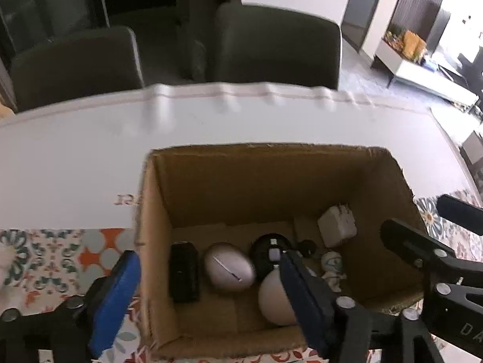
* **the silver oval mouse at (x=227, y=274) width, estimated (cm):** 5
* **the black block at (x=185, y=275)–the silver oval mouse at (x=227, y=274) distance (cm):** 5
